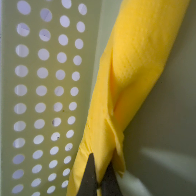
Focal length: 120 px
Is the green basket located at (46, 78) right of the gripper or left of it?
left

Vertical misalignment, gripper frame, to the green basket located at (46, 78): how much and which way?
4.7 cm up

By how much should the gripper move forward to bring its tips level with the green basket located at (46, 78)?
3.8 cm

